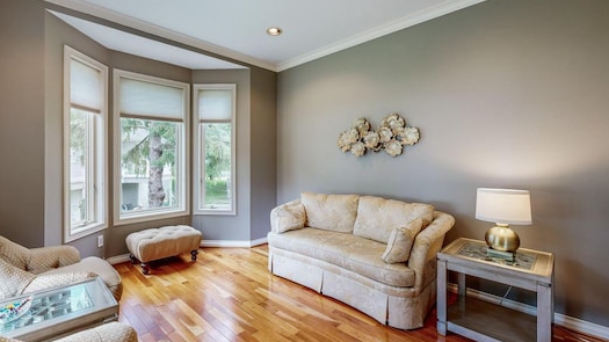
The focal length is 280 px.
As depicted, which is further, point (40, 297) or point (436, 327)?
point (436, 327)

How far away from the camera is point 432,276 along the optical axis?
2.57 meters

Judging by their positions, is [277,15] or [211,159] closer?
[277,15]

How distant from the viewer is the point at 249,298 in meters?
2.70

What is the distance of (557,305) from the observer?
2491 mm

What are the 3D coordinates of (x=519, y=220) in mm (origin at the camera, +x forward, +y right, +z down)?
(2114, 1467, 338)

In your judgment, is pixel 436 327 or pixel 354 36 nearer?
pixel 436 327

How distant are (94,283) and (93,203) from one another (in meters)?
2.00

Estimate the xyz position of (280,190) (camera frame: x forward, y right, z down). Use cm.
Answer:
(452, -41, 31)

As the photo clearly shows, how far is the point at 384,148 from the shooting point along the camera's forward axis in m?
3.35

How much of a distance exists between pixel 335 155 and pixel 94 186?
298 centimetres

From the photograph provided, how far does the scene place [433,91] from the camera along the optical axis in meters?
2.99

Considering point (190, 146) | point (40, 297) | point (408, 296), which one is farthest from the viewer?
point (190, 146)

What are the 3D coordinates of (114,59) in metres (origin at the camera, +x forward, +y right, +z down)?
(3.26, -2.36, -1.38)

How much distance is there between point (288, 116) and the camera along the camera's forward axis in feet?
14.3

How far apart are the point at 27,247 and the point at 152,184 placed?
5.19 ft

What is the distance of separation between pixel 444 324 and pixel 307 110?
2905 mm

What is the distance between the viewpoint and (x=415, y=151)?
313 cm

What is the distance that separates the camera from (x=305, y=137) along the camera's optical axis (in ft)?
13.6

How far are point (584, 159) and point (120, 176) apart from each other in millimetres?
4539

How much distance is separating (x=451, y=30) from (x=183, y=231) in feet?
12.1

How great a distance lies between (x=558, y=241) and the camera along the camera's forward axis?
8.03 ft

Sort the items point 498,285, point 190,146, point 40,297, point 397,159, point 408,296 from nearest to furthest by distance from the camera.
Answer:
1. point 40,297
2. point 408,296
3. point 498,285
4. point 397,159
5. point 190,146
